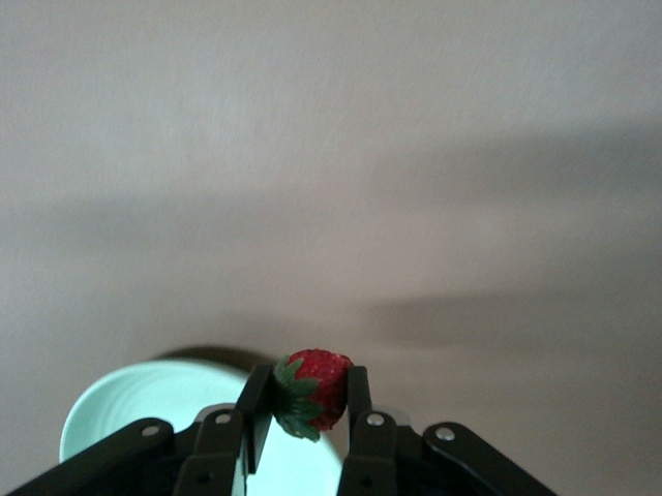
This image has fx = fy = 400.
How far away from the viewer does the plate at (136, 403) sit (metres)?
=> 0.268
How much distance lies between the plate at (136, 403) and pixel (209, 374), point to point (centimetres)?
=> 6.3
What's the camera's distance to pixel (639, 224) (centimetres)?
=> 19.4
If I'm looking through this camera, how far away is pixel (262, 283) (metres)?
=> 0.234
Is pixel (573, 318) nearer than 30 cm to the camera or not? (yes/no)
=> yes
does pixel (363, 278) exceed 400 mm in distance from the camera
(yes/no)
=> no
